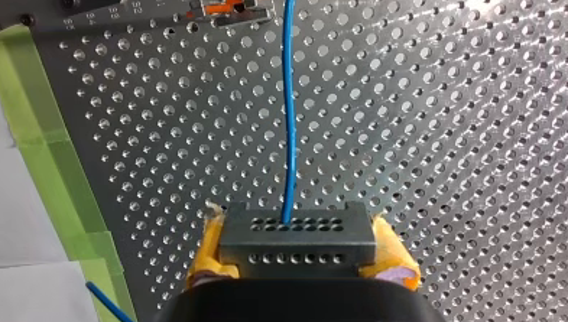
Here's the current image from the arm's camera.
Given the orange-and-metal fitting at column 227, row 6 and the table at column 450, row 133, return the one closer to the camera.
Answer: Pretty sure it's the orange-and-metal fitting.
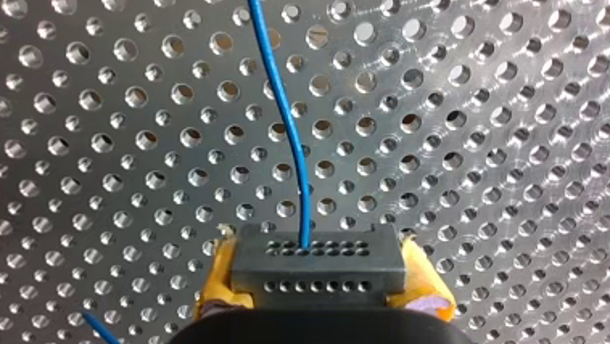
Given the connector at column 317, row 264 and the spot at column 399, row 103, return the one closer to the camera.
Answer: Pretty sure it's the connector at column 317, row 264.
